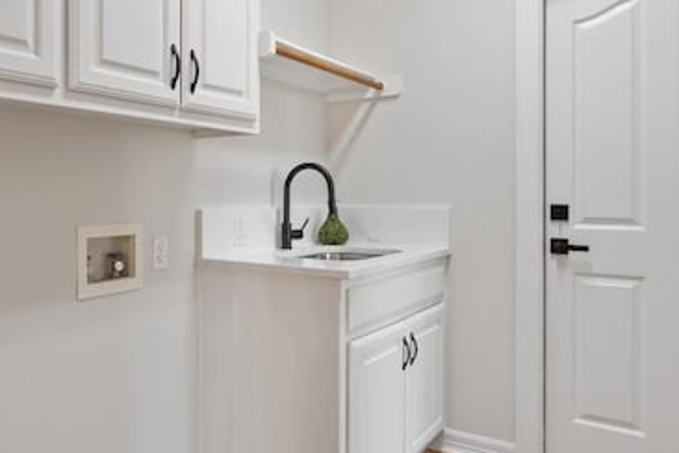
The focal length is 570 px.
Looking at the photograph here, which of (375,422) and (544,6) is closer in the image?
(375,422)

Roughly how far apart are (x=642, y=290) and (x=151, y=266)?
1.82 meters

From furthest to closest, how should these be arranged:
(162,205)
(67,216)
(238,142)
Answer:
1. (238,142)
2. (162,205)
3. (67,216)

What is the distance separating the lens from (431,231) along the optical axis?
2.63 metres

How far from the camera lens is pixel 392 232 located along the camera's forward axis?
2.71 m

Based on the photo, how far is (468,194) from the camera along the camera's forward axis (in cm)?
255

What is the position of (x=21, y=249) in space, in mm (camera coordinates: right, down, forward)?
(-868, 64, 1444)

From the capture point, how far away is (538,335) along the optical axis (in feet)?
8.06

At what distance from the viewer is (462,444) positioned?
260 centimetres

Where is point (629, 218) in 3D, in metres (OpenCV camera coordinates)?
(1.08, -0.04, 2.32)

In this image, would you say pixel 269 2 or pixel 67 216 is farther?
pixel 269 2

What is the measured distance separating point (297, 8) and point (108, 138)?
4.27ft

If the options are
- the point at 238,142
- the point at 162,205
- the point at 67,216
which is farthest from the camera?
the point at 238,142

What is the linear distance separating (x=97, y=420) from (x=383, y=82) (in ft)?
6.18

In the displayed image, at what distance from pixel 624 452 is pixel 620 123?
1249 millimetres

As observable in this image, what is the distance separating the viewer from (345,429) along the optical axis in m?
1.80

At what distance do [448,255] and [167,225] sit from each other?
49.8 inches

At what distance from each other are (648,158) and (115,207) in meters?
1.93

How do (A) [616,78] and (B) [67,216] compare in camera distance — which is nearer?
(B) [67,216]

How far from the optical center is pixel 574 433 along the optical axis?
244 centimetres

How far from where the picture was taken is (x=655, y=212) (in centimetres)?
227

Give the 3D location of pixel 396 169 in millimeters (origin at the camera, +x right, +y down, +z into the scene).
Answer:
(251, -269, 2698)

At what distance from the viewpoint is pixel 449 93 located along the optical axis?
2.58 meters
